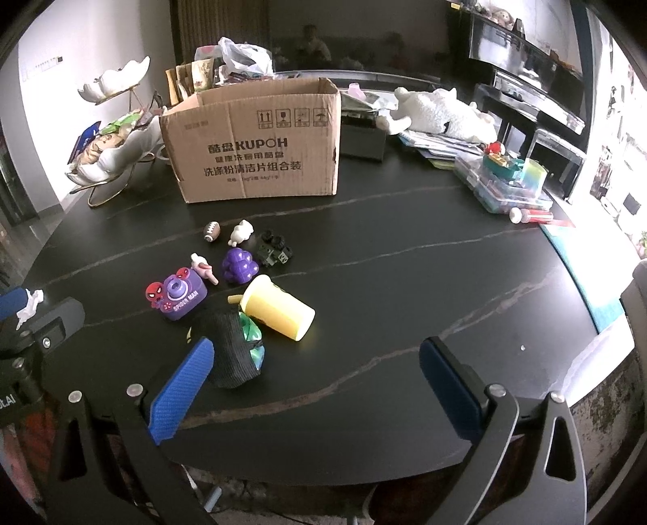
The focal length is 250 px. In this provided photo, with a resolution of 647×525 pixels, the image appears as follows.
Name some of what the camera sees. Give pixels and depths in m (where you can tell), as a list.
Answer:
- yellow cup (279, 309): 0.200 m
- open cardboard box (259, 150): 0.286 m
- black table (404, 283): 0.253 m
- black toy vehicle (275, 248): 0.255 m
- small football (211, 231): 0.283 m
- black mesh pouch (237, 349)

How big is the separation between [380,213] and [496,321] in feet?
0.674

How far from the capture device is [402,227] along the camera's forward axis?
0.309m

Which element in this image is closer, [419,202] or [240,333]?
[240,333]

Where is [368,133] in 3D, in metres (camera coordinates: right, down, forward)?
(0.099, -0.256, 0.435)

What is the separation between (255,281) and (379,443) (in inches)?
6.63

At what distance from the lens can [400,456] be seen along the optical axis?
14.3 cm

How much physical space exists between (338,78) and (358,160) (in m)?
1.372

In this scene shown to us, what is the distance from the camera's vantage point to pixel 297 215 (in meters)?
0.325

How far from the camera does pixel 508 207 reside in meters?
0.325

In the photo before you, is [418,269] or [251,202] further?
[251,202]

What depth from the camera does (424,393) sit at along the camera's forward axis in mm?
177

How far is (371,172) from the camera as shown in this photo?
1.323 ft

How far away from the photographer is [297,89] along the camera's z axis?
0.336 meters

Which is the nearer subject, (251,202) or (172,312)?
(172,312)

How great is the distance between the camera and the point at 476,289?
0.245 metres

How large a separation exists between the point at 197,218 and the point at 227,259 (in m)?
0.132

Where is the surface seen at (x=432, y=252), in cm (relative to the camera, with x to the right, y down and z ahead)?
(13.9, -1.4, 28.2)
